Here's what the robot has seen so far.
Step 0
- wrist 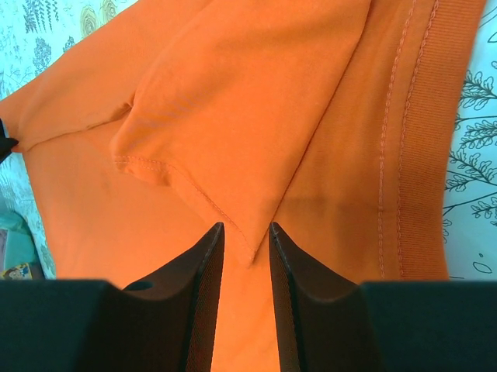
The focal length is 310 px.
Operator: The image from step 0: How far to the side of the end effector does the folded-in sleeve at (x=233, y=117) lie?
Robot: left by 0.9 cm
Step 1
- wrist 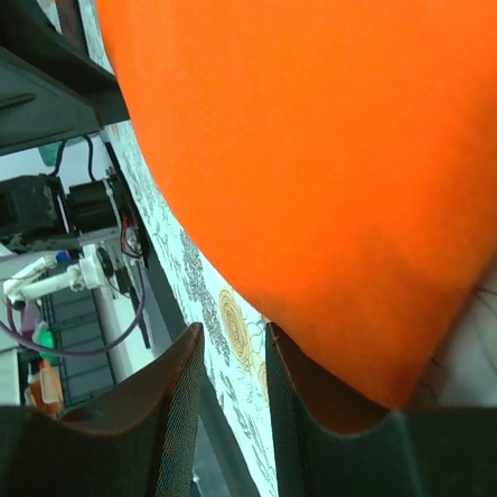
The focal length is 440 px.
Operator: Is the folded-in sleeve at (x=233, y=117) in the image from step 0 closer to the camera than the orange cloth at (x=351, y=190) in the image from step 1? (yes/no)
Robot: no
